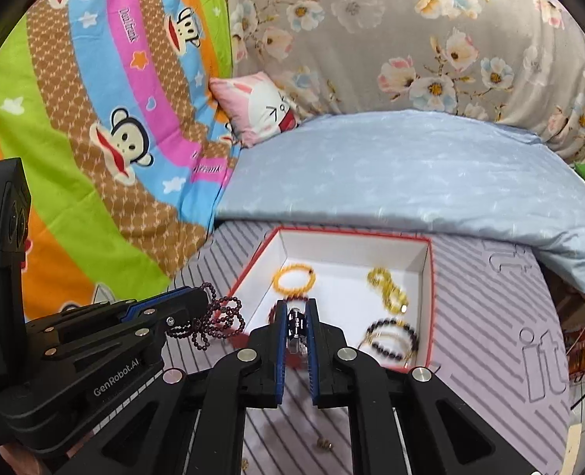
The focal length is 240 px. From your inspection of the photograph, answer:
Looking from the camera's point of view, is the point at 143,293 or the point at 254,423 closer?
the point at 254,423

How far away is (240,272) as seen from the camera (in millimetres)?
407

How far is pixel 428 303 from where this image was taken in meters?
0.228

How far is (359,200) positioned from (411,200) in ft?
0.330

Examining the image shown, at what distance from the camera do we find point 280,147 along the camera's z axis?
830 millimetres

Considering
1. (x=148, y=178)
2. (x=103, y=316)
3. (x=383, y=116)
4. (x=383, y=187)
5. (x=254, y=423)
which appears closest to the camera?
(x=103, y=316)

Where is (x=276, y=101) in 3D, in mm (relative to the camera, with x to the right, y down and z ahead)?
(-74, -615, 965)

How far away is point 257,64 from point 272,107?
31.4cm

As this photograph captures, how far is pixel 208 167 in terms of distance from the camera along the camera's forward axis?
665mm

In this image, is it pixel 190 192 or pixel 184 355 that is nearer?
pixel 184 355

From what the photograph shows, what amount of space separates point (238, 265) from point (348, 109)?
0.968 m

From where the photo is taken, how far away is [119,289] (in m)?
0.339

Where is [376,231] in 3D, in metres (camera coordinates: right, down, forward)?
(0.150, -0.012, 0.414)

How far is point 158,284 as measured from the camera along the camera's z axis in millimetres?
437

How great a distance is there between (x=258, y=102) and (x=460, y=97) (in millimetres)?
894

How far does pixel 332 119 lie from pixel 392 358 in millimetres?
1027

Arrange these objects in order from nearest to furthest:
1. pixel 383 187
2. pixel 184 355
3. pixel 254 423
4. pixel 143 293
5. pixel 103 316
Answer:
1. pixel 103 316
2. pixel 254 423
3. pixel 184 355
4. pixel 143 293
5. pixel 383 187

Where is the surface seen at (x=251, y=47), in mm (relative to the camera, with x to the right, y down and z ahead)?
(-203, -927, 894)

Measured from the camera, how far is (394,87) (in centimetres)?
85.4

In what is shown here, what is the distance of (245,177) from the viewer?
0.655 m

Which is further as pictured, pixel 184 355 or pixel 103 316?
pixel 184 355

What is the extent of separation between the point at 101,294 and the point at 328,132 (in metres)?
0.891

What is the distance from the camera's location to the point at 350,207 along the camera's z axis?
43.2 cm
